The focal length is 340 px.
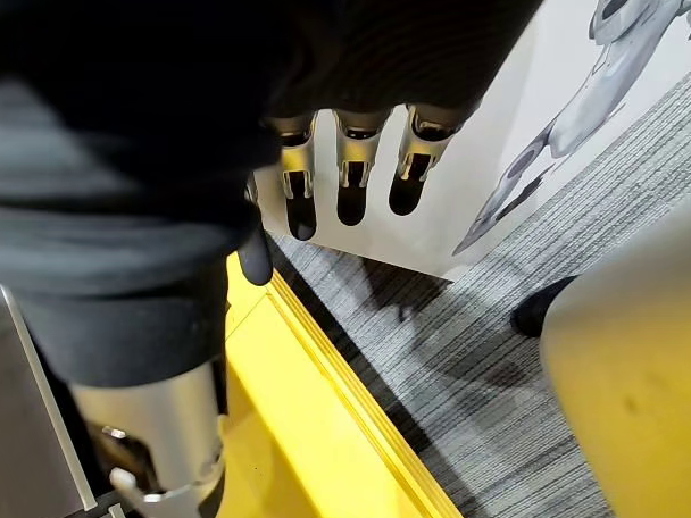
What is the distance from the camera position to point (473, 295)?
54.0 centimetres

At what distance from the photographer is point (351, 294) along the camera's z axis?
62.4 cm

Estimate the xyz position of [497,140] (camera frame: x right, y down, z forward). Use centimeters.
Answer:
(9.9, -7.7, 23.1)

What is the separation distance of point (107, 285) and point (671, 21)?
1.175 ft

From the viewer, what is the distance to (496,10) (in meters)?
0.058

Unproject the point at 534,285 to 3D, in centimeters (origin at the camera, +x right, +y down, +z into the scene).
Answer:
(27.9, 4.0, 51.3)

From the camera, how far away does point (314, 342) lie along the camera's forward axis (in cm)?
44.9

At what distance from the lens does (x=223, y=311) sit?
69 millimetres

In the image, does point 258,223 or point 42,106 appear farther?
point 258,223

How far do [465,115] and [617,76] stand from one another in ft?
0.854

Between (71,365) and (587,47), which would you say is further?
(587,47)

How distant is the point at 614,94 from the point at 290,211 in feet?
1.053

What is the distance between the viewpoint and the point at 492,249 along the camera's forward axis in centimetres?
52.7

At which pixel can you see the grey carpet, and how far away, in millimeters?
(486,332), 530 millimeters

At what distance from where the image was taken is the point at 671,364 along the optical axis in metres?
0.122

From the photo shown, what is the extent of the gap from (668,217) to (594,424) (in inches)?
3.92

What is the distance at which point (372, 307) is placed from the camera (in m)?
0.605

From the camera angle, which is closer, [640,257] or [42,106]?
[42,106]
